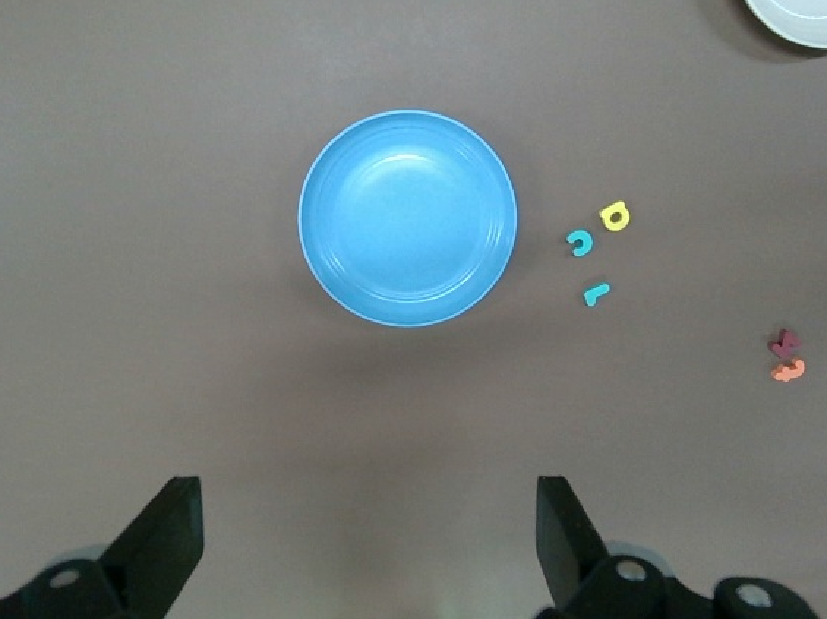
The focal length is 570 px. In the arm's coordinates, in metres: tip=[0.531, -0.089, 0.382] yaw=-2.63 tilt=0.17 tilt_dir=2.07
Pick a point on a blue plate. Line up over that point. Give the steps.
Blue plate: at (409, 218)
Where the gripper would land: (396, 235)
Offset right in the image ≈ 0.012 m
Offset up in the image ≈ 0.015 m
Image right, in the arm's axes = (cos(yaw), sin(yaw)) = (cos(-2.63), sin(-2.63)) = (-0.872, -0.490)
Image up, in the arm's axes = (-sin(yaw), cos(yaw)) = (0.490, -0.872)
Move = offset right × image right + offset up × image up = 0.012 × (-0.872, -0.490) + 0.015 × (0.490, -0.872) = (-0.003, -0.019) m
New position = tip + move = (0.531, -0.089) + (-0.003, -0.019) = (0.528, -0.108) m
Length of the move = √((-0.003)² + (-0.019)²) = 0.019 m
Lined up to begin with (within 0.02 m)? 0.019 < 0.02, so yes
